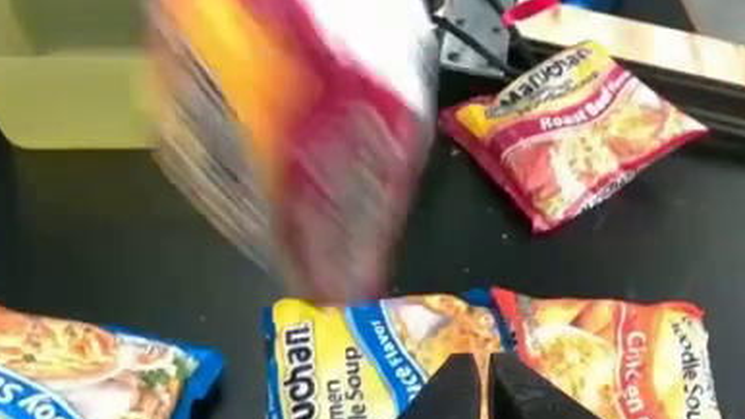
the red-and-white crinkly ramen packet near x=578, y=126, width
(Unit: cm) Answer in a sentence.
From the image, the width of the red-and-white crinkly ramen packet near x=578, y=126 is estimated at 12.3 cm.
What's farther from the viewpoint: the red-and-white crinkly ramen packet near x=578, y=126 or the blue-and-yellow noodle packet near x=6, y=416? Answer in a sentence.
Between the red-and-white crinkly ramen packet near x=578, y=126 and the blue-and-yellow noodle packet near x=6, y=416, the greater distance from the camera belongs to the red-and-white crinkly ramen packet.
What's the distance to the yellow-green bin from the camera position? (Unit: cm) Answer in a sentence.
Seen from the camera, the yellow-green bin lies at a depth of 42.5 cm.
